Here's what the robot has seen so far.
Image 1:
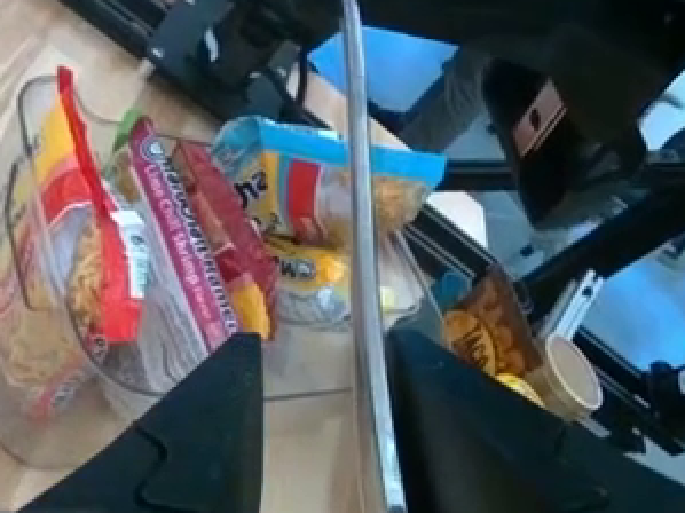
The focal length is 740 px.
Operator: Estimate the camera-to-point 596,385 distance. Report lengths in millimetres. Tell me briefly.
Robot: Roughly 546 millimetres.
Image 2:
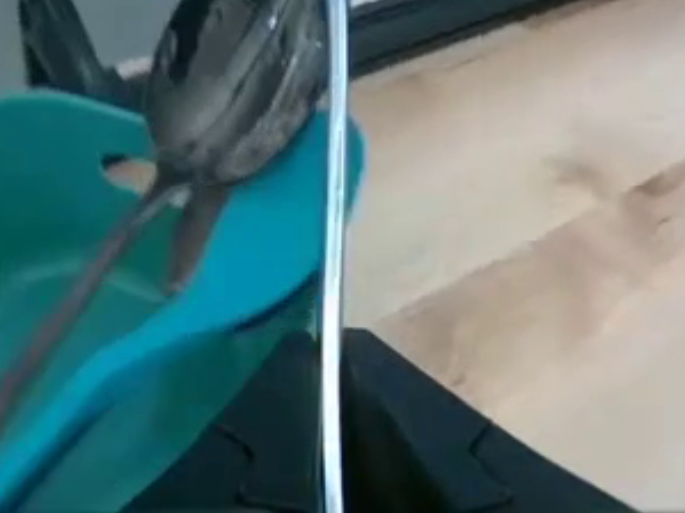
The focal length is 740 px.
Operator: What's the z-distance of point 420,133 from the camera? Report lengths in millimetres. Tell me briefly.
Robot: About 289 millimetres.
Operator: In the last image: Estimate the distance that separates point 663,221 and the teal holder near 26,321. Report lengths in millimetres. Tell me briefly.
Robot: 227 millimetres
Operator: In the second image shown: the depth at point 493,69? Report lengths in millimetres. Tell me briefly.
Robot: Somewhere near 321 millimetres.
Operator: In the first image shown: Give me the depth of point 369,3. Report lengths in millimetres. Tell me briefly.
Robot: It's 139 millimetres away.
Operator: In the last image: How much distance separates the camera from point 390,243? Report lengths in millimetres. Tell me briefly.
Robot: About 256 millimetres from the camera.
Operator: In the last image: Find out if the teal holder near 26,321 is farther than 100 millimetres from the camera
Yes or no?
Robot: yes
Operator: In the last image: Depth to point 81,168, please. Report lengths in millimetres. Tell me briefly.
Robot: Close to 188 millimetres.
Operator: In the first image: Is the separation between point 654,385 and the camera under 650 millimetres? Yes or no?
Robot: no
